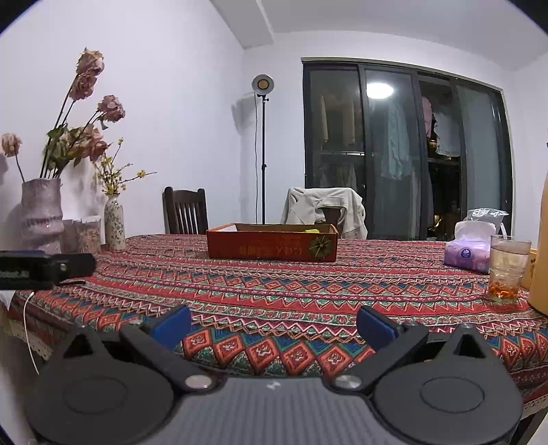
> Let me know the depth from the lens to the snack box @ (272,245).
0.62m
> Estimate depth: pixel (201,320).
0.30m
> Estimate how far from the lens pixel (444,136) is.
2.44m
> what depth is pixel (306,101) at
2.14m
